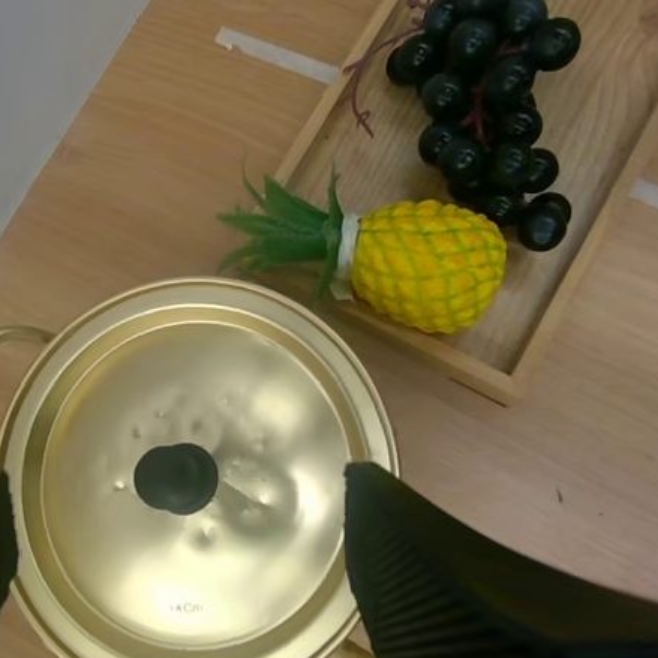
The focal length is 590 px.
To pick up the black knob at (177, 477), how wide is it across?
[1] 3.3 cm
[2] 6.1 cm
1
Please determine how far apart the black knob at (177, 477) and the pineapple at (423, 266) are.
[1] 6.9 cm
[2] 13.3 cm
2
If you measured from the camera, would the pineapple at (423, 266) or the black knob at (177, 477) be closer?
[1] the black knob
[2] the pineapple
1
